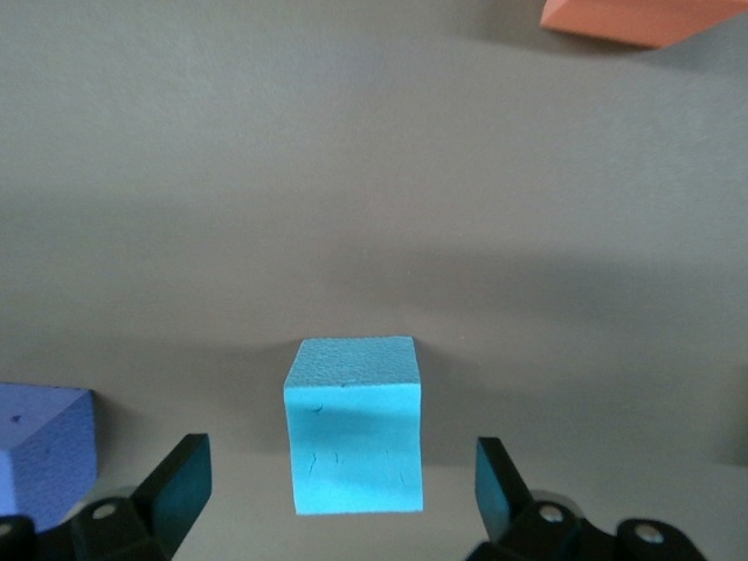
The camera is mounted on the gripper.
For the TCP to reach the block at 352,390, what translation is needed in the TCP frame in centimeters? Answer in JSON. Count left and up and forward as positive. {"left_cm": -0.1, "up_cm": 1.2, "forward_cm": 2.5}
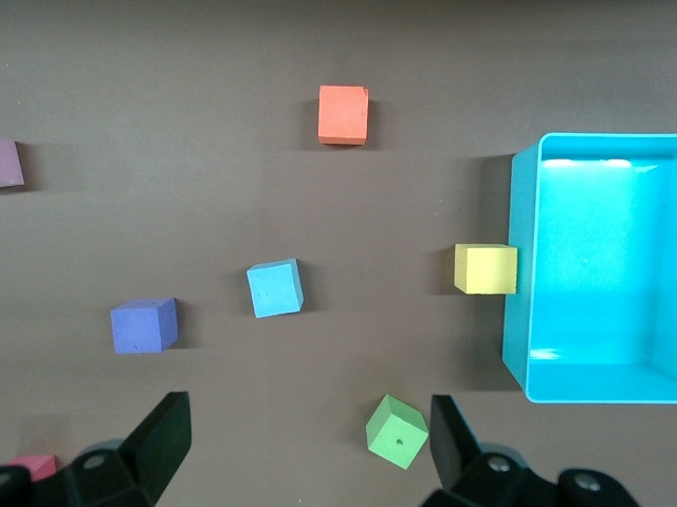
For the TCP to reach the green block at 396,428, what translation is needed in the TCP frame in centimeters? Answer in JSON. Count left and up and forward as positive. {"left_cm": -8.8, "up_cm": -21.4, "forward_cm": 35.7}
